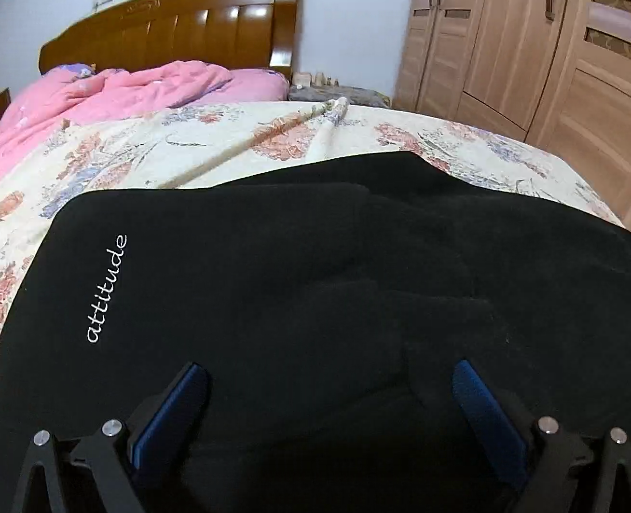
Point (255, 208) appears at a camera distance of 16.3 cm.
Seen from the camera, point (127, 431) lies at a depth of 5.9 cm.
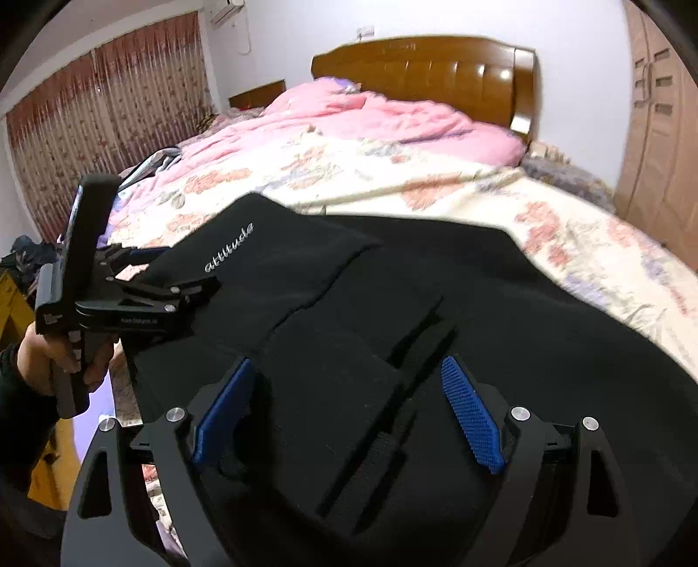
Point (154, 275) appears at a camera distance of 20.9 cm.
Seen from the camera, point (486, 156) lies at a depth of 82.1 cm.
